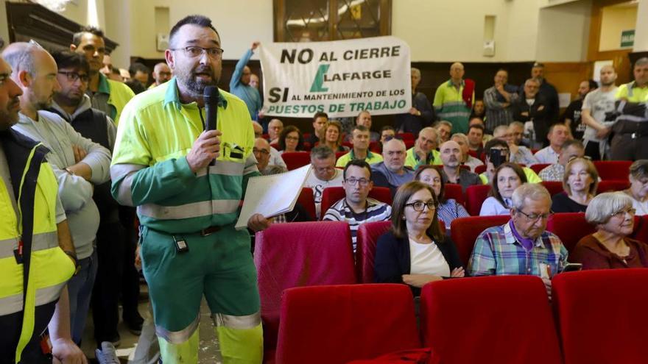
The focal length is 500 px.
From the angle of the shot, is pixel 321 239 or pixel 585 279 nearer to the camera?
pixel 585 279

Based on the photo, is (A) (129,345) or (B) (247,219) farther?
(A) (129,345)

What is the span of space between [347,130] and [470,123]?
181cm

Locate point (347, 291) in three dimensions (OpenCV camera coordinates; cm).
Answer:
(8, 35, 160)

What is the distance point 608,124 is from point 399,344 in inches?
186

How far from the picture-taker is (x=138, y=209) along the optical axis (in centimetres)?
157

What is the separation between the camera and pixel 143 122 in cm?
147

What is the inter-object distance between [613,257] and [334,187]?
1.59 m

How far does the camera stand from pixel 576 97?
874 cm

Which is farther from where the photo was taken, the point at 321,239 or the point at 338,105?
the point at 338,105

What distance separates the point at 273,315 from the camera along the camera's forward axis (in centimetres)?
210

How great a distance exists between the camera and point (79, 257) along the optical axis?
1.87 m

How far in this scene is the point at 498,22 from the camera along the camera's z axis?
9133 mm

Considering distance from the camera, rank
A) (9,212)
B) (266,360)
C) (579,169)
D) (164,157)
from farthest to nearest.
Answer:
(579,169)
(266,360)
(164,157)
(9,212)

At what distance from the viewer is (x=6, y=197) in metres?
1.04

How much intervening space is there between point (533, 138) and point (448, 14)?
3233 millimetres

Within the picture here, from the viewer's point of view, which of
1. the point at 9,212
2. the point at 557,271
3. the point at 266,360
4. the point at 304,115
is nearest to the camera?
the point at 9,212

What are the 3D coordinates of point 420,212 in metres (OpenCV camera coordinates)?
(0.43, 0.14, 2.27)

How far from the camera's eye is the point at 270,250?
2.38 metres

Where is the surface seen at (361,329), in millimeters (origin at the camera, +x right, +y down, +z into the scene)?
(121, 468, 1597)

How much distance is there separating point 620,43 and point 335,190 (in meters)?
6.94

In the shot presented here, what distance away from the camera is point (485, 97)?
745cm

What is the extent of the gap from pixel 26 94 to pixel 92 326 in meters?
1.52
